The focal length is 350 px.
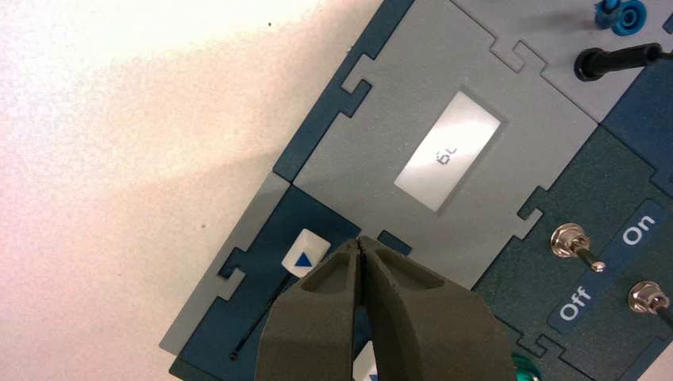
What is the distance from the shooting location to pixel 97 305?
245mm

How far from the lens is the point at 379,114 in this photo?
0.481ft

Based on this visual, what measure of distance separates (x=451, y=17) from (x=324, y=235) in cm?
10.6

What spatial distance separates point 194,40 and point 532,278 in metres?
0.23

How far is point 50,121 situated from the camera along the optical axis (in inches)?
8.64

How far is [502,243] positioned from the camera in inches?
6.34

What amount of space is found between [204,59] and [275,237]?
137 mm

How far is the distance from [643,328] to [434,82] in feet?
0.55

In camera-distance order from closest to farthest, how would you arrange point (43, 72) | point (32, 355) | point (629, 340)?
point (629, 340) → point (43, 72) → point (32, 355)

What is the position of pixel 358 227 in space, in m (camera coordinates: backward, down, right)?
(-0.155, 0.015, 0.010)

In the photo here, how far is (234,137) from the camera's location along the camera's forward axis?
0.23 meters

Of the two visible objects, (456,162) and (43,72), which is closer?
(456,162)

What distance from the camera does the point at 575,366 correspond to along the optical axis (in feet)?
0.58

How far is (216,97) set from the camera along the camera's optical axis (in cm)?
22.4

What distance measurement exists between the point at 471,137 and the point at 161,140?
0.625ft

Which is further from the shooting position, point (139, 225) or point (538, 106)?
point (139, 225)

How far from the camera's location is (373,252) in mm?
117

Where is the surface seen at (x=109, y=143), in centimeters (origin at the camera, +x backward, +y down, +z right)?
(-22.5, -3.3, -14.9)

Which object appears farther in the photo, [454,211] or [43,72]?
[43,72]

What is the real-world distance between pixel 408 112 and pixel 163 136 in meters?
0.17

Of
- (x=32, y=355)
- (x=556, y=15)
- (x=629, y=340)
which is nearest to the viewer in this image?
(x=556, y=15)

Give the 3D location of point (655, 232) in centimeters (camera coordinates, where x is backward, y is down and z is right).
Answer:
(-16.4, 1.9, 15.4)

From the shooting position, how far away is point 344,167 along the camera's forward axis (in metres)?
0.15
